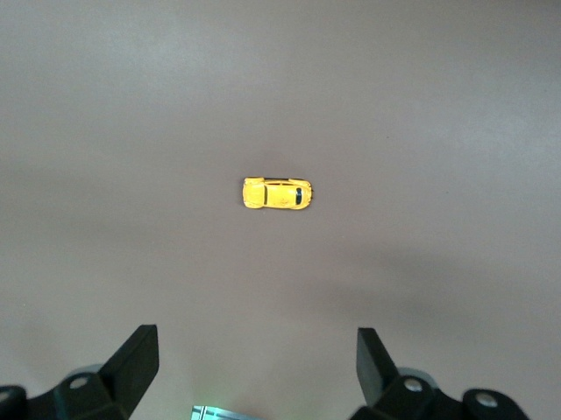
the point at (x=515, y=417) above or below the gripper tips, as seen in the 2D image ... below
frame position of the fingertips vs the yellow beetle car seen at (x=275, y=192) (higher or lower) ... lower
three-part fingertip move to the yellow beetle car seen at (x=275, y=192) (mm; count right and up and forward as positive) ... 4, 47, 351
